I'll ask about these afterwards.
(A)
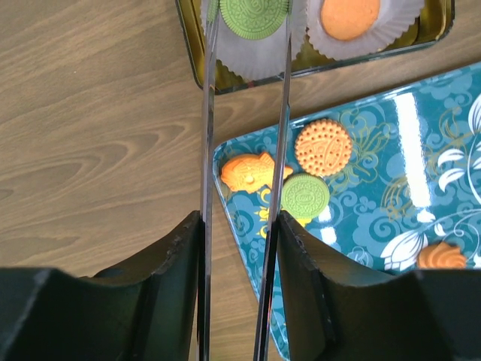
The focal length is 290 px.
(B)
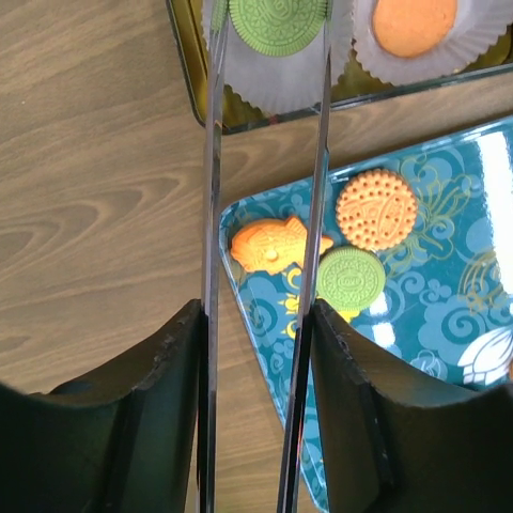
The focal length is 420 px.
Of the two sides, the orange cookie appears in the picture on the right.
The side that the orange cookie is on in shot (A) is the right.
